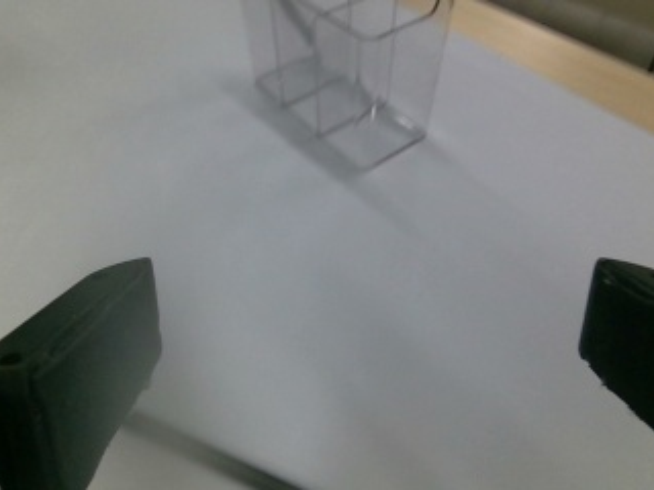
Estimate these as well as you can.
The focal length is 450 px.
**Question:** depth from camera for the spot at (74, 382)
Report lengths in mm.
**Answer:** Its depth is about 62 millimetres.

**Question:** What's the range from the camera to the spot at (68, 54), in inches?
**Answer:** The spot at (68, 54) sits about 14.2 inches away.

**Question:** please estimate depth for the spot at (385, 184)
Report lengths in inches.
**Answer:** Approximately 10.4 inches.

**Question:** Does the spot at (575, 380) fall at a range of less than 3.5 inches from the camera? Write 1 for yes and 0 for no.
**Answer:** 0

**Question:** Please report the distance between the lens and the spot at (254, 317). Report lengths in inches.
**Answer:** 8.4 inches.

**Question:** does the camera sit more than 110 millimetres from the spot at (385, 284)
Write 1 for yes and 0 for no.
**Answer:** 1

